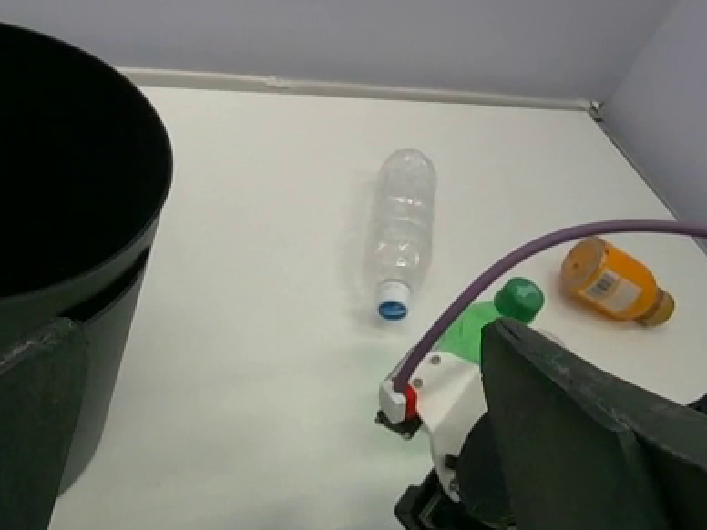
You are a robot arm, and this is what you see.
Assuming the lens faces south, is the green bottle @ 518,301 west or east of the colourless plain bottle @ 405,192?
west
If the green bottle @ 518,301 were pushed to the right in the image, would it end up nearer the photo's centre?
no
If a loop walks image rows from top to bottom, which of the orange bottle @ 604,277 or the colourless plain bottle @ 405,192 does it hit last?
the orange bottle
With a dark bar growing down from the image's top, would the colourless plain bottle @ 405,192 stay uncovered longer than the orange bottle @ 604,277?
no
